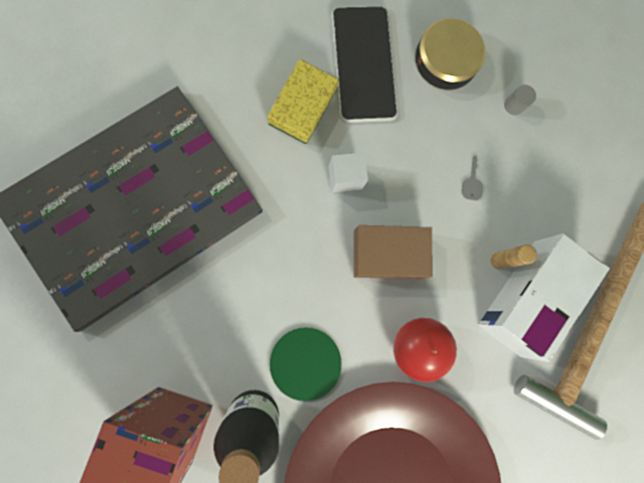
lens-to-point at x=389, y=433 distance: 24.7 inches
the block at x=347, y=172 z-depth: 24.4 inches
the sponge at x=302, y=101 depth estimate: 25.5 inches
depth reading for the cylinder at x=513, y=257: 23.7 inches
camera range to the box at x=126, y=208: 24.4 inches
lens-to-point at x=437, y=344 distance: 22.9 inches
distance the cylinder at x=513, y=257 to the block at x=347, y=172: 8.4 inches
